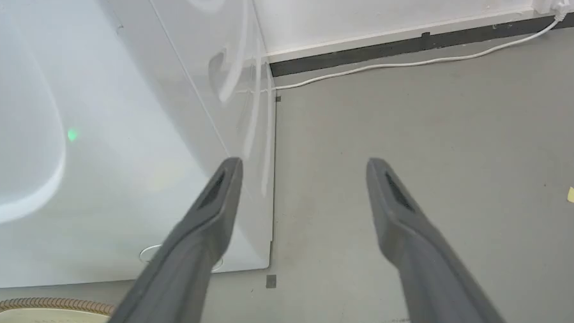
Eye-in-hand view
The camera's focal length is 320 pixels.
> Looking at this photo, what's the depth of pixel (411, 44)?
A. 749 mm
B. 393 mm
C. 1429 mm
A
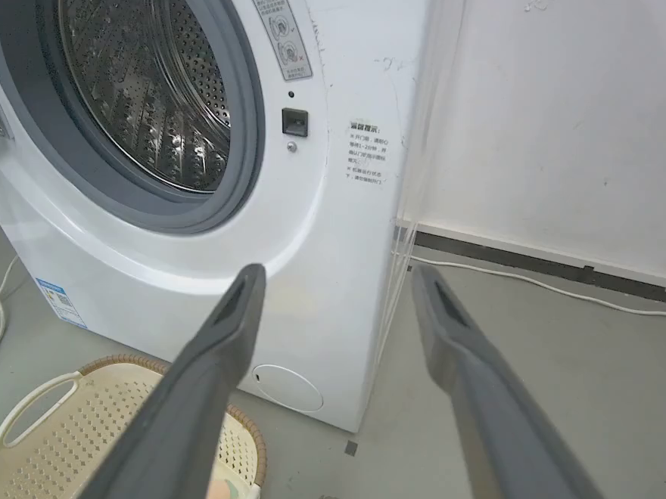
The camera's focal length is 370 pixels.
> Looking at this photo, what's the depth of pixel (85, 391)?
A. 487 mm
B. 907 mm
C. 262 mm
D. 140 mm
A
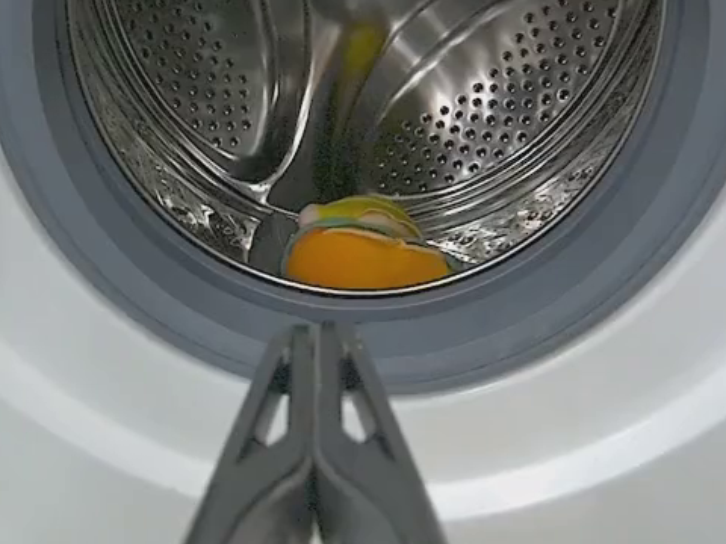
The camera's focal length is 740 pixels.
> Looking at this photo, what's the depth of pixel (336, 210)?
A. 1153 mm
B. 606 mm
B
